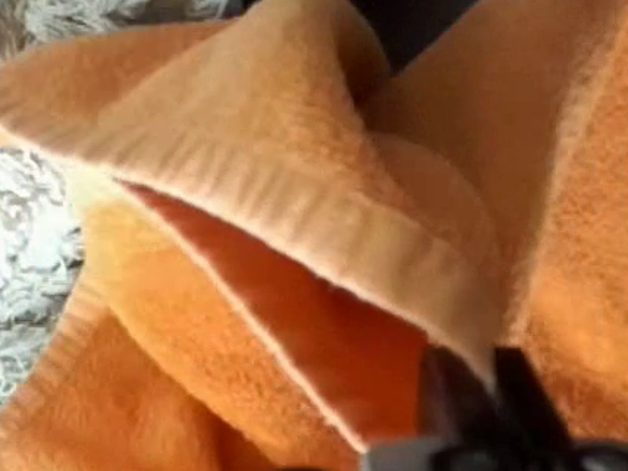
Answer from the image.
Point [123, 399] — depth (meters)?
0.337 metres
From the camera, how far is point [396, 393] (meters)?
0.204 metres
What's the straight distance from point [90, 410] over to point [57, 382] (meters)?
0.015 metres
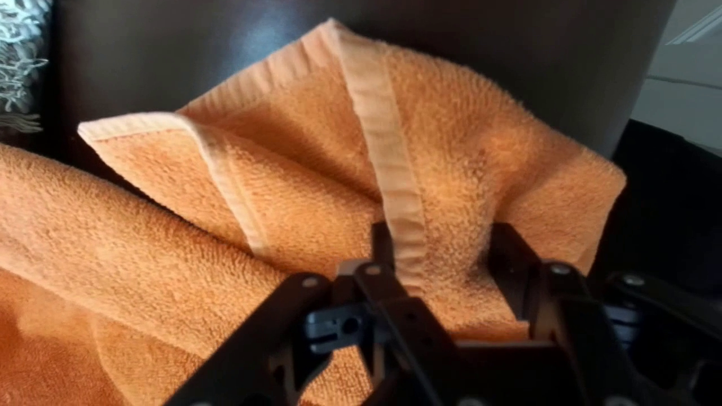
Point [133, 36] — depth (meters)?
0.223 metres
From the camera, how far is the towel seen at [456, 147] (meters)?
0.148 metres
What's the straight distance from point [315, 114] over to the towel seen at [456, 147] (meters)?
0.056 metres
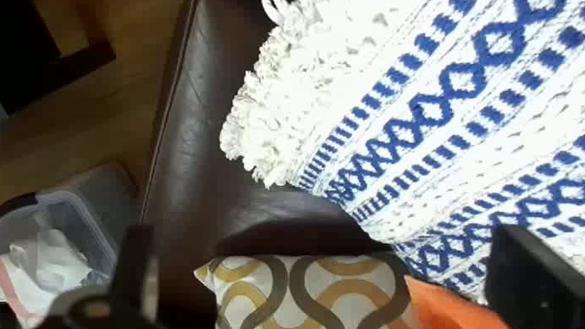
Point [386, 300] — depth (meters)?
0.847 metres
From the camera, how far is point [392, 41] (meters)?
0.547 metres
What's the straight distance from point [98, 23] over to point [392, 41] (meters)?
0.995 metres
